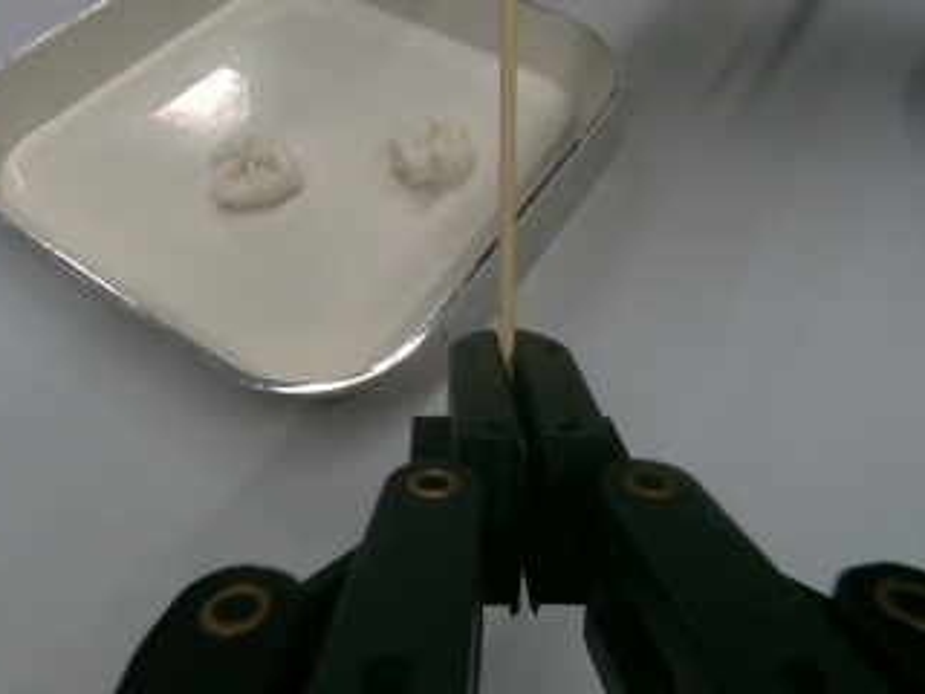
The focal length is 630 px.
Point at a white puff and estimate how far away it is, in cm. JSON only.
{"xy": [255, 169], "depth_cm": 16.8}
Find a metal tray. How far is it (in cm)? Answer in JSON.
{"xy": [302, 287], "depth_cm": 16.0}
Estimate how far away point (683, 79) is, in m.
0.210
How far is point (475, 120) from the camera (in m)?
0.194
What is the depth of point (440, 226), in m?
0.171
